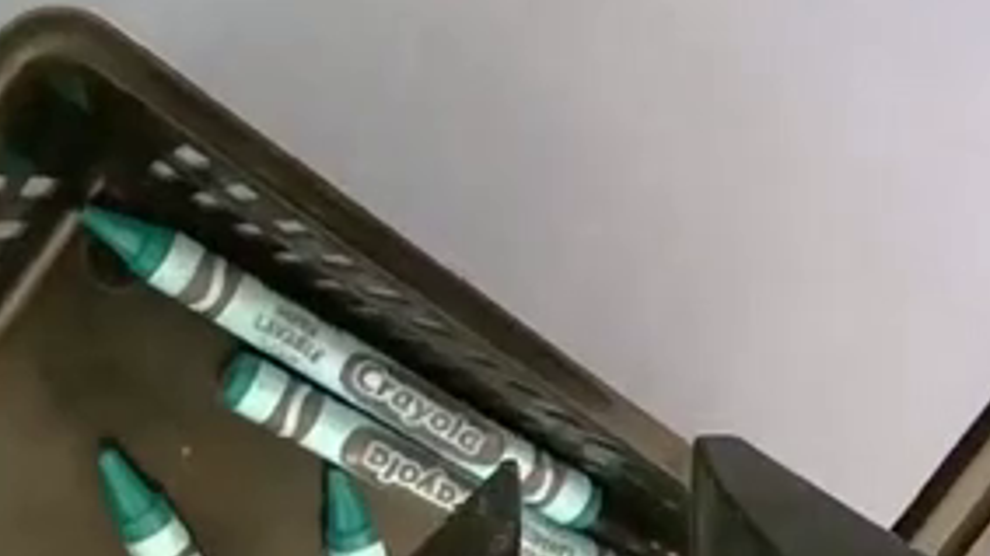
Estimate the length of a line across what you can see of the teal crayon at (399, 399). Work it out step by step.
Actual size ≈ 9.1 cm
Endpoints: (84, 210), (594, 516)
Size in pixels = √((594 − 84)² + (516 − 210)²) = 595 px
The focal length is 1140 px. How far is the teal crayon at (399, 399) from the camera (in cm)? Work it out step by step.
Depth = focal length × actual size ÷ size in pixels = 1140 × 9.1 ÷ 595 = 17.4 cm
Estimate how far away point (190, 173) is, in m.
0.138
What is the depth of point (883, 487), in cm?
21.7
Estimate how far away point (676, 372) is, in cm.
19.9
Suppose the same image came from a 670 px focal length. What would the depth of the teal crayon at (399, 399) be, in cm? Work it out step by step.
Depth = focal length × actual size ÷ size in pixels = 670 × 9.1 ÷ 595 = 10.2 cm
